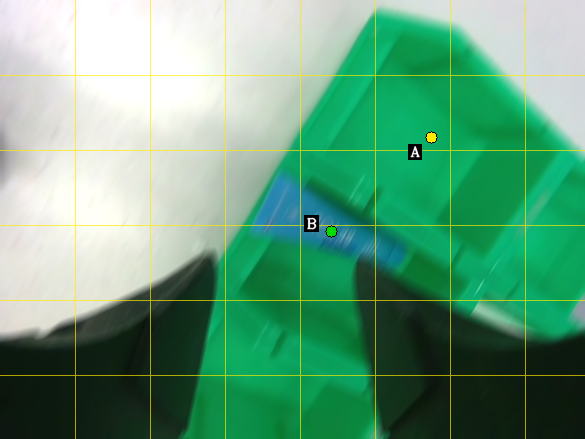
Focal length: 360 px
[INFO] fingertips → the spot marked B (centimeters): 13.0
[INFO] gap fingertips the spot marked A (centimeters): 24.1
